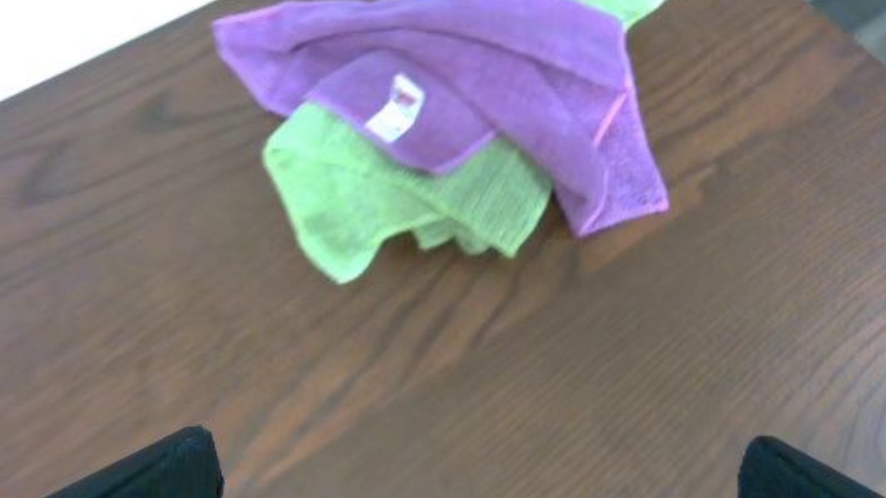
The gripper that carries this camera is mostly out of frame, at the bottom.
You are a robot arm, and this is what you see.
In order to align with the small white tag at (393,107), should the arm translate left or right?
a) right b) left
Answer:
b)
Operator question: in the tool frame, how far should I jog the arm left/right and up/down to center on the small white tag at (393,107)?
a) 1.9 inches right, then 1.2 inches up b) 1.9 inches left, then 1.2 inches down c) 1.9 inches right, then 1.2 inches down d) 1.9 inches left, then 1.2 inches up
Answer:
d)
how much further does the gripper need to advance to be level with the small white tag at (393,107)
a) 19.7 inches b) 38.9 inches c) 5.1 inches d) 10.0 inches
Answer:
d)
